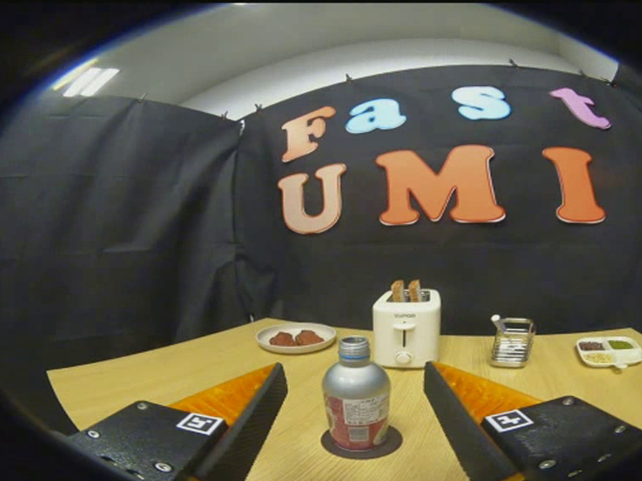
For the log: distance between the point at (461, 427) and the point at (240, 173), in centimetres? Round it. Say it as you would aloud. one hundred twenty-six centimetres
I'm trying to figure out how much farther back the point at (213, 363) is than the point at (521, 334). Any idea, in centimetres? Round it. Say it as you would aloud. fifteen centimetres
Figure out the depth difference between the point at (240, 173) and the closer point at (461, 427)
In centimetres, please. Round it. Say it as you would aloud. one hundred eleven centimetres
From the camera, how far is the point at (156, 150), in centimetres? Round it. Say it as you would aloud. eighty-nine centimetres
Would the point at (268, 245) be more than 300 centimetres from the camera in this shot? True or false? false
